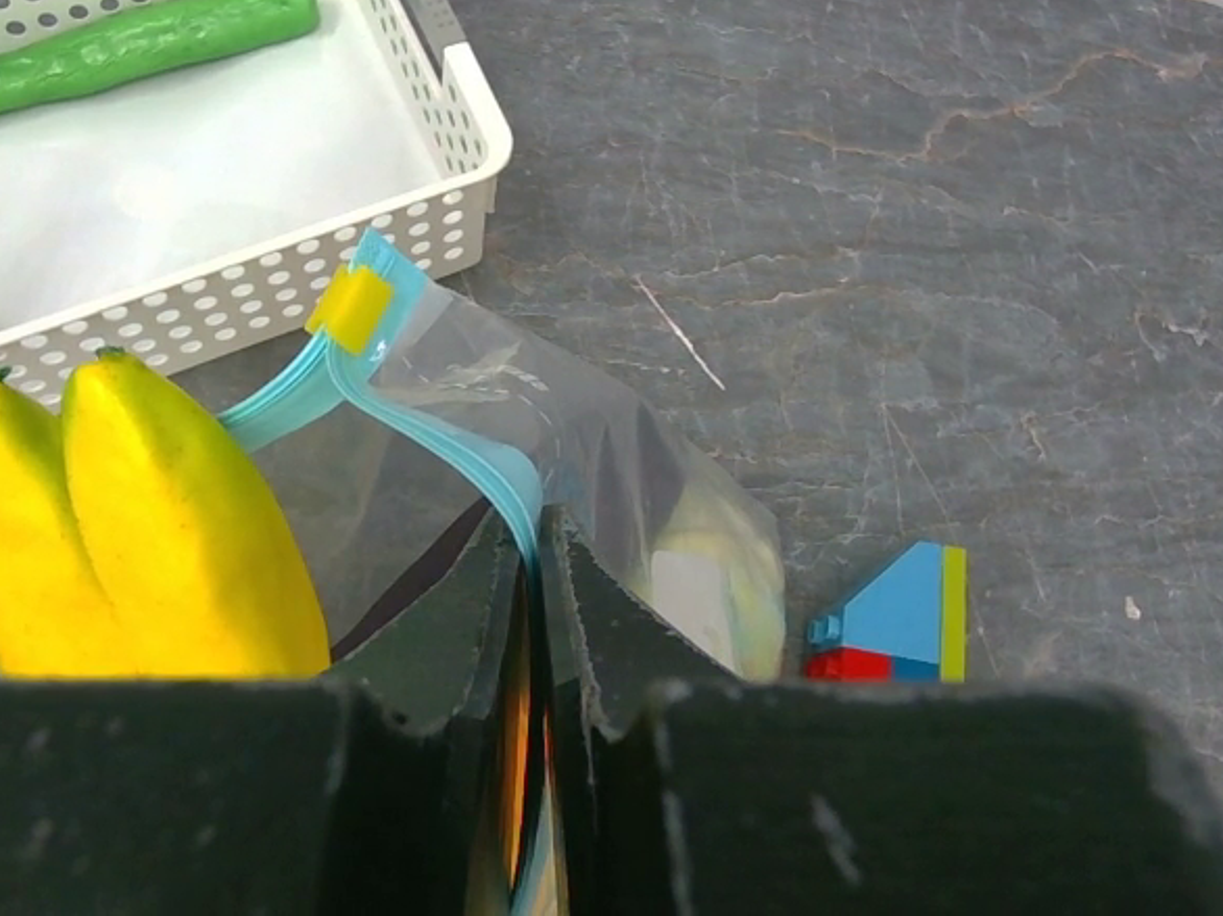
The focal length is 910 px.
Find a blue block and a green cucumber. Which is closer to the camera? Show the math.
Blue block: pixel (898, 604), depth ≈ 35.0 cm
Green cucumber: pixel (216, 23), depth ≈ 43.3 cm
Comparison: 35.0 < 43.3
Closer to the camera: blue block
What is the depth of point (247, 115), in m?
0.444
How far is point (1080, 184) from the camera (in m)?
0.466
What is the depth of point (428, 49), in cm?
41.7
